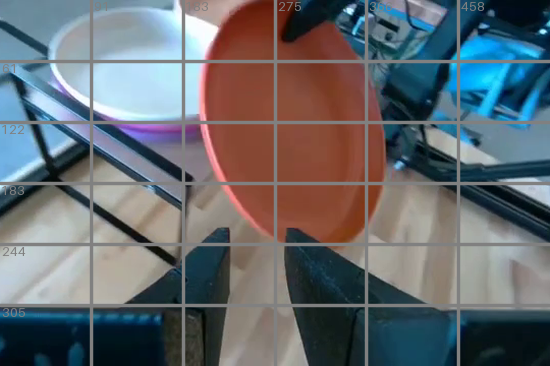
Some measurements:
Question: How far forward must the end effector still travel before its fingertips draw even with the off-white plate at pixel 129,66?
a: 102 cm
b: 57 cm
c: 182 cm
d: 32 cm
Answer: d

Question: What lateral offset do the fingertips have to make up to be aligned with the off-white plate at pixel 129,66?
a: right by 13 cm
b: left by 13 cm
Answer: b

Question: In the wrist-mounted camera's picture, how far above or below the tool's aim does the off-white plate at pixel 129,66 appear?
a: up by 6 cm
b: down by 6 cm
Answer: a

